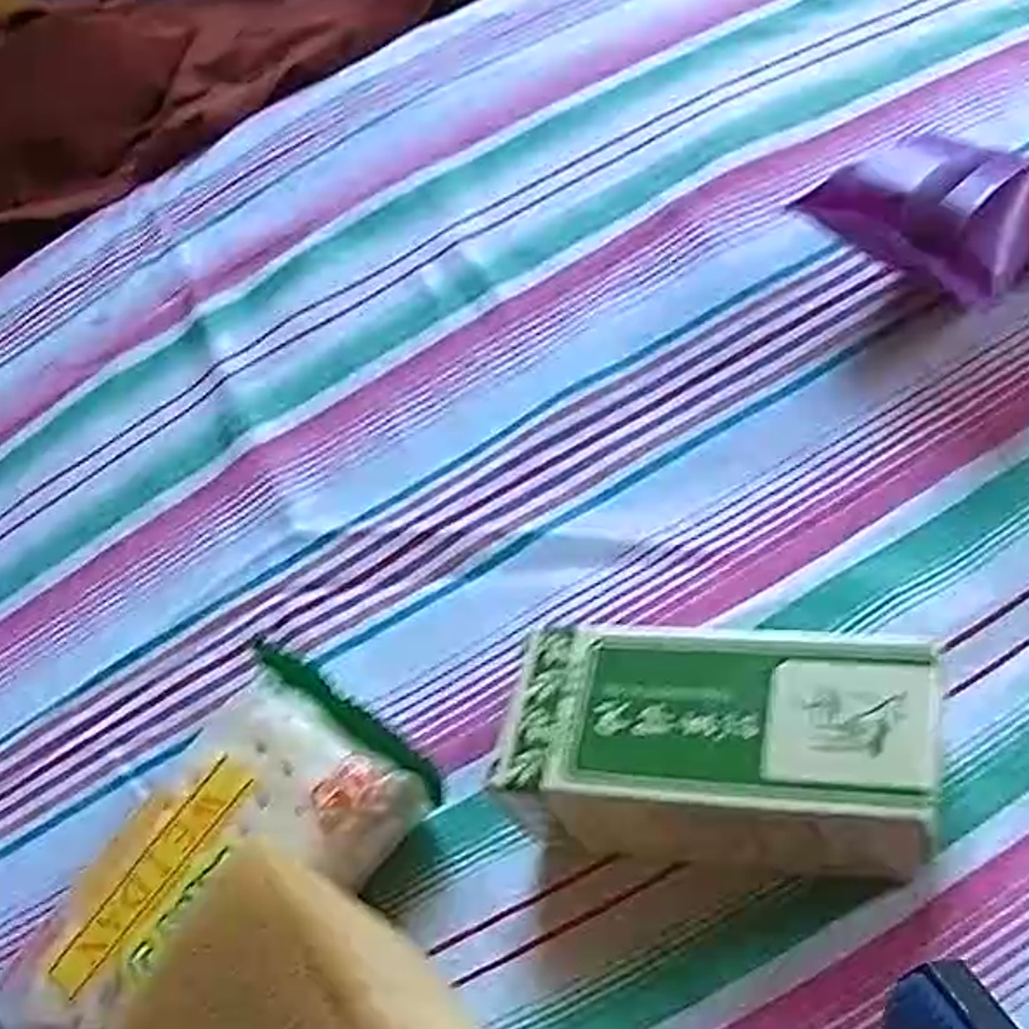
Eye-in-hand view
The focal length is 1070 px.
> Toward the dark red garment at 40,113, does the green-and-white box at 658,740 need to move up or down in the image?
up
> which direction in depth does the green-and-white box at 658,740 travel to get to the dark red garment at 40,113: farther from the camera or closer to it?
farther
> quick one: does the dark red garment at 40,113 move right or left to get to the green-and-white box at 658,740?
right
